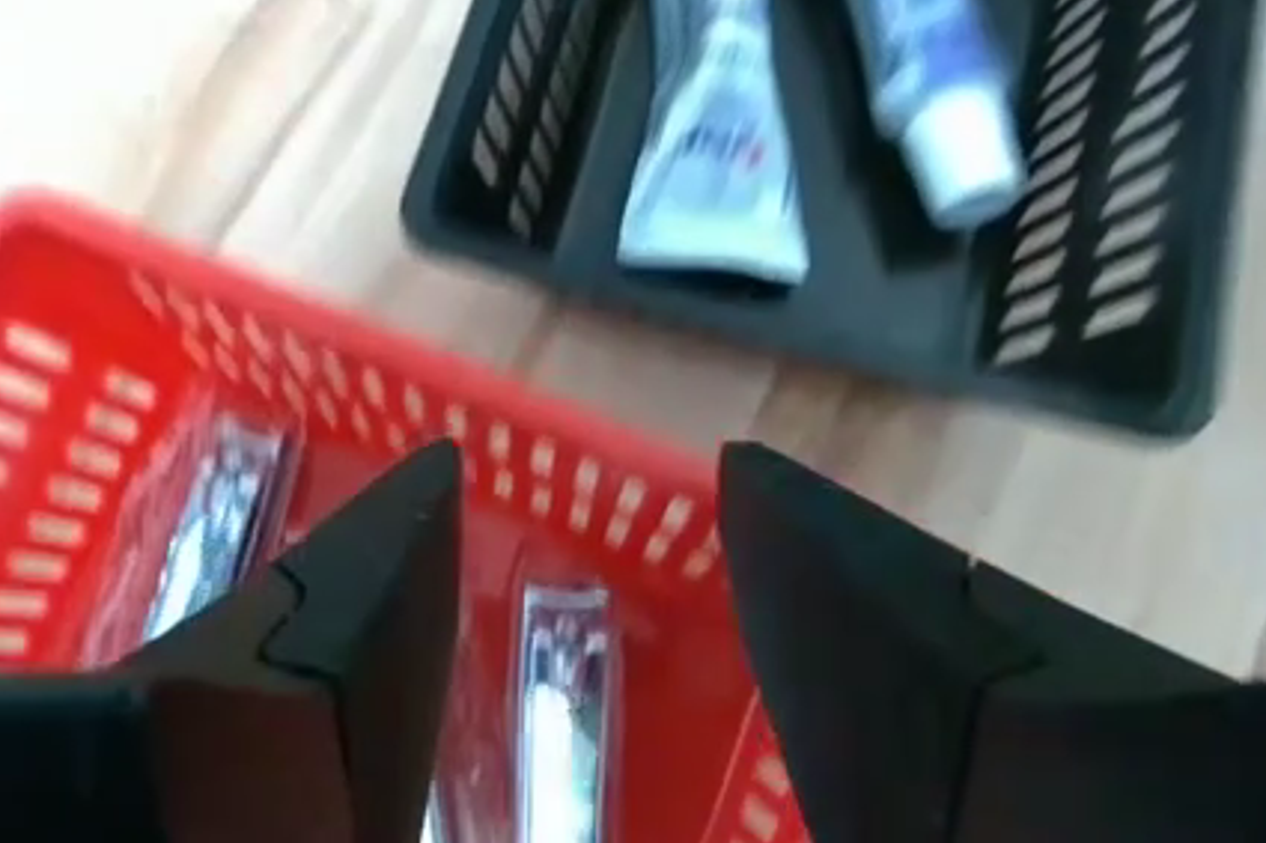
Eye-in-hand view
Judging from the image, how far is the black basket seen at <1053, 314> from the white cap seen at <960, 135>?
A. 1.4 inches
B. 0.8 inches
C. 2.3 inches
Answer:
A
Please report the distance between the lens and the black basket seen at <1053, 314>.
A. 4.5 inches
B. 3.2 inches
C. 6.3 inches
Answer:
C
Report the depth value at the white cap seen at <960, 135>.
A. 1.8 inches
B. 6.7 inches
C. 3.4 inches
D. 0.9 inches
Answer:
B
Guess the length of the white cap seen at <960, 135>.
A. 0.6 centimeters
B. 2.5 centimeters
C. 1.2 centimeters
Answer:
B
